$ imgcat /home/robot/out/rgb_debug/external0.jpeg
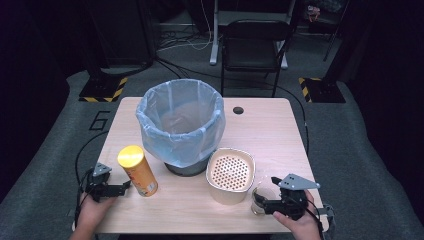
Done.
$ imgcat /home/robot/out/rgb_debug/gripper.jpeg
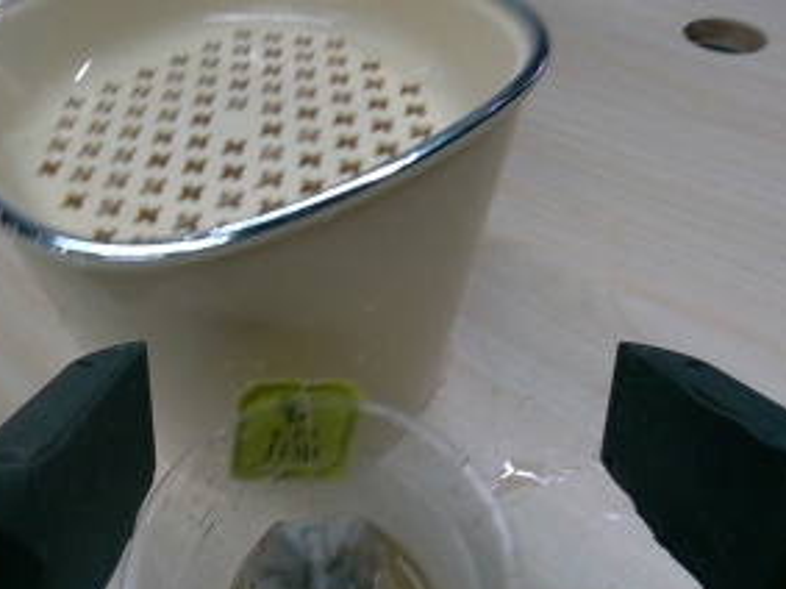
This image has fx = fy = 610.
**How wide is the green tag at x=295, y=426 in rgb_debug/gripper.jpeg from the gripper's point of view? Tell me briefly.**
Approximately 2.6cm.

